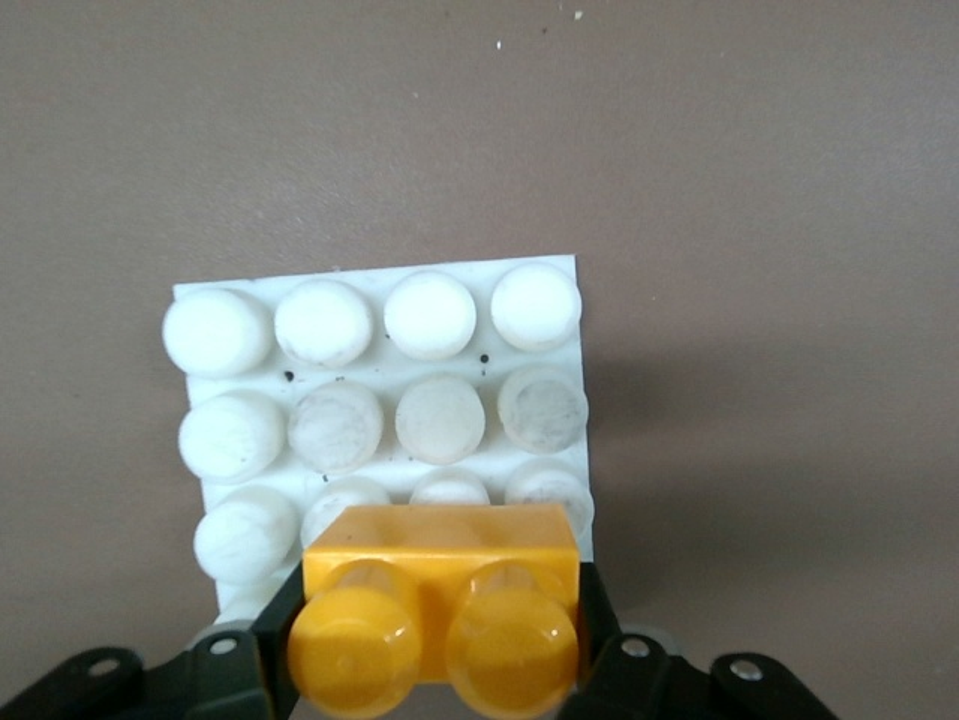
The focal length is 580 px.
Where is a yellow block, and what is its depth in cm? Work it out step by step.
Location: (427, 593)
Endpoints: (433, 506), (433, 681)
Size in pixels = 681 − 506 = 175 px
Real size ≈ 4.3 cm
Depth = focal length × real size / size in pixels = 580 × 4.3 / 175 = 14.3 cm
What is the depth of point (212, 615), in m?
0.202
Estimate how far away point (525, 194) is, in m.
0.191
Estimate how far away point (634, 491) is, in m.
0.205
